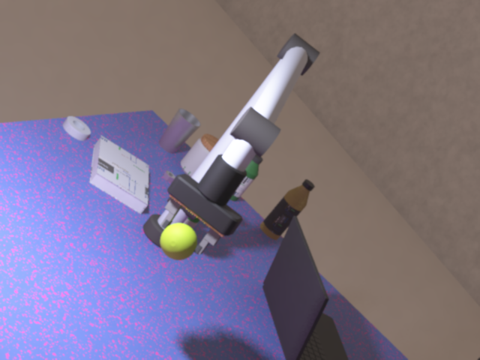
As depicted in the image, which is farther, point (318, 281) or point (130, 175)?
point (130, 175)

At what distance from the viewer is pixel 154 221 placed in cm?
268.2

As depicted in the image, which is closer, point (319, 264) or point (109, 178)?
point (109, 178)

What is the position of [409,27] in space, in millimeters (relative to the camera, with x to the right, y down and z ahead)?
(916, -827, 6834)

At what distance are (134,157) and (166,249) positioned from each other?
673mm

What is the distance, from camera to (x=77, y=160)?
2761 millimetres

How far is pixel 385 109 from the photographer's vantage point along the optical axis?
6847 millimetres

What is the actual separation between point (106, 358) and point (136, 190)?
0.634 m

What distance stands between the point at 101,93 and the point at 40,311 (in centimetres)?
319.5

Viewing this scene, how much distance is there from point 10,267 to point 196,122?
101.2cm

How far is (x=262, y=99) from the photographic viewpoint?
233.2 cm

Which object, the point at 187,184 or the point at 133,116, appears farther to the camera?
the point at 133,116

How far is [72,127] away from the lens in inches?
111.72

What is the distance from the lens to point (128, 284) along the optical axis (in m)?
2.465

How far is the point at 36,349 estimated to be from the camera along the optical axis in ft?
6.830

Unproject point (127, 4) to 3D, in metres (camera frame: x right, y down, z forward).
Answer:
(-0.579, -0.904, 6.517)

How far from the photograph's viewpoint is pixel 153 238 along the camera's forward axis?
8.771ft

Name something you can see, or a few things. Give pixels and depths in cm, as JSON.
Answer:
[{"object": "book", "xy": [120, 175], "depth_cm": 277.2}, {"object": "bottle", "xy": [286, 210], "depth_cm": 310.0}]
